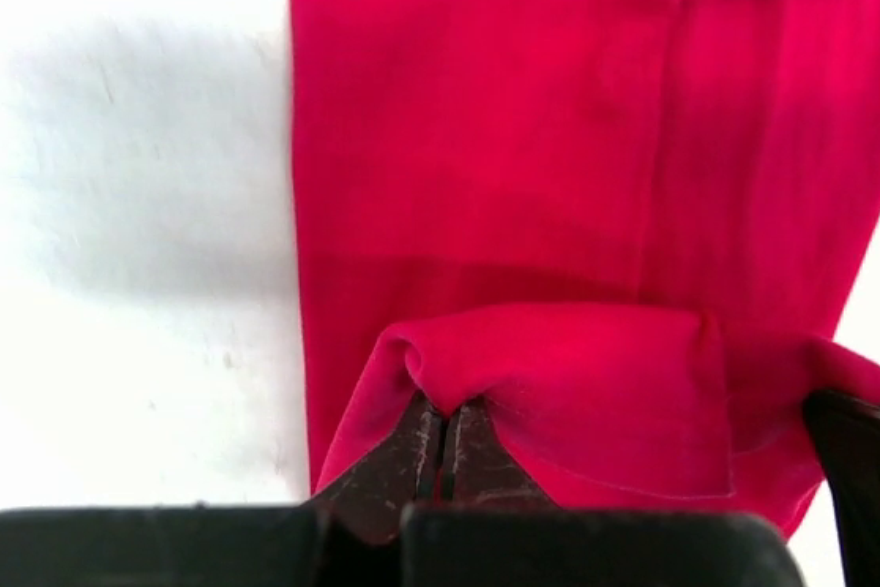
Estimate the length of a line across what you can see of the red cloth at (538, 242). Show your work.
Actual size ≈ 20.5 cm
Edges: (298, 242), (866, 242)
Size in the image = 866 − 298 = 568 px
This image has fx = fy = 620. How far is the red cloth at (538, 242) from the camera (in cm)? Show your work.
Distance = focal length × actual size / size in the image = 620 × 20.5 / 568 = 22.4 cm
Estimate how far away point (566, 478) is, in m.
0.184
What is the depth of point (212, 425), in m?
0.218
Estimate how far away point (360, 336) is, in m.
0.211
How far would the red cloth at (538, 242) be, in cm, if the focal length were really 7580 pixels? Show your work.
Distance = focal length × actual size / size in the image = 7580 × 20.5 / 568 = 273.6 cm
